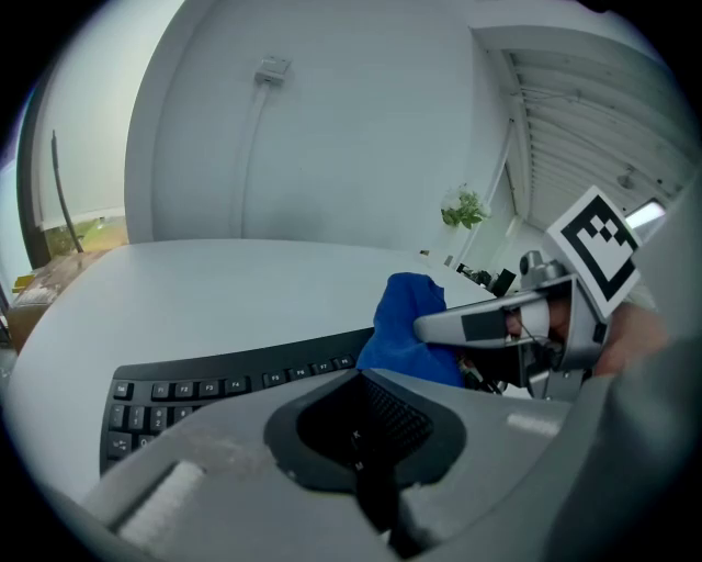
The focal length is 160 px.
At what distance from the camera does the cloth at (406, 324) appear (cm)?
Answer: ~13.6 centimetres
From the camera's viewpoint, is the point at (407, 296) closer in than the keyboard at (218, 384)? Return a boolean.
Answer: false
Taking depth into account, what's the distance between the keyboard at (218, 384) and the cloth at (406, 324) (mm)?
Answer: ~151 millimetres
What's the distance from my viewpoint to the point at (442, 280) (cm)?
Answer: ~50.4 centimetres
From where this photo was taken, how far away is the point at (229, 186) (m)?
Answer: ~0.374 metres
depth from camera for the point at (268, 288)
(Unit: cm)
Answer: ~23.5 centimetres
